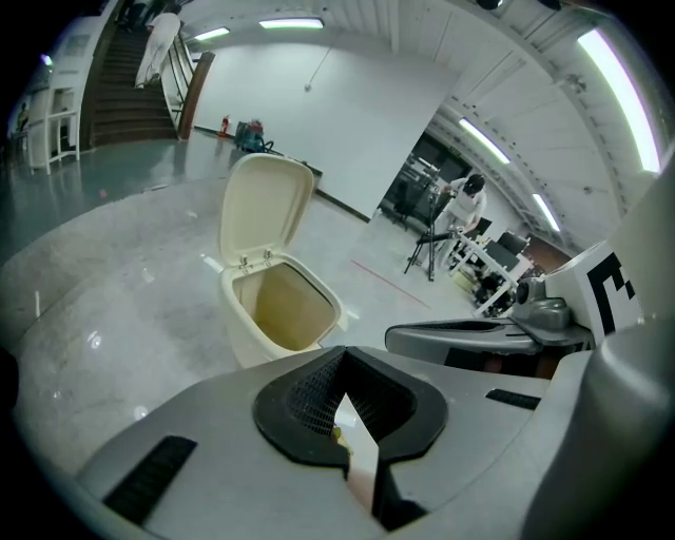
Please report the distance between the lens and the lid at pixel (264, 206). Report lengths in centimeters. 27.4 centimeters.
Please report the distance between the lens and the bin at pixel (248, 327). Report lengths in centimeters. 23.1 centimeters.
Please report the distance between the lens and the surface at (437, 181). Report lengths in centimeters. 373.9 centimeters.
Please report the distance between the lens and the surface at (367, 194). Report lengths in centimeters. 231.4 centimeters.
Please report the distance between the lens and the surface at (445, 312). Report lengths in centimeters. 146.4 centimeters.
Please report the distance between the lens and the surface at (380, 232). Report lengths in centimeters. 243.1 centimeters.
